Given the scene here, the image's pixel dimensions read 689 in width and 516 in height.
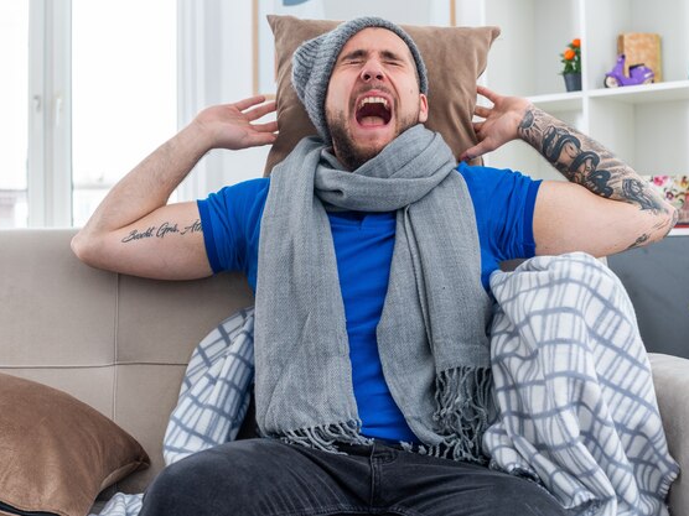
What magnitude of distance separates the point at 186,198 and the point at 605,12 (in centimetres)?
172

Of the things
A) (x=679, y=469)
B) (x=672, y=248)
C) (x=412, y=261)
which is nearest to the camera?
(x=679, y=469)

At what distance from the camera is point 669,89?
3142 mm

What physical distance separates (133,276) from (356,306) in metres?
0.50

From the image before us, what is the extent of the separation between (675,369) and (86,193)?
281cm

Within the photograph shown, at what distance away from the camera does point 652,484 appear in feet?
4.71

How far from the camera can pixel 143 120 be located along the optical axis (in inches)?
150

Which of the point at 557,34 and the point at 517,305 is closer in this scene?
the point at 517,305

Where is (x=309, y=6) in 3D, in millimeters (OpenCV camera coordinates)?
(-136, -966, 3575)

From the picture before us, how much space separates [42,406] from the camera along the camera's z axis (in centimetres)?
160

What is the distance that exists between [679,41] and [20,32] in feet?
8.32

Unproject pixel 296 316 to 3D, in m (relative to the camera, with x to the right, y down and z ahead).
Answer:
(-0.09, 0.10, 1.67)

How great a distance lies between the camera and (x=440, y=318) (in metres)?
1.62

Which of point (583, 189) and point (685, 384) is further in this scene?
point (583, 189)

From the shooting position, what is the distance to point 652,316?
3070 millimetres

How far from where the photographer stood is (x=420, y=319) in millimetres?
1651

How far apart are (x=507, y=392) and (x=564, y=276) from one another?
0.73 feet

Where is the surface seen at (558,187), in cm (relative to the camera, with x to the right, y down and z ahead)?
(41, -13, 177)

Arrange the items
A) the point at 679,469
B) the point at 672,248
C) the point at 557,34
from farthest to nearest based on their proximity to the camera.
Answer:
the point at 557,34
the point at 672,248
the point at 679,469

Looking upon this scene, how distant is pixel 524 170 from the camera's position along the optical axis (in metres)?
3.61

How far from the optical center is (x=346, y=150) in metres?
1.94

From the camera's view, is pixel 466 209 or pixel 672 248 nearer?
pixel 466 209

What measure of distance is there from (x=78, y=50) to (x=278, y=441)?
2.69m
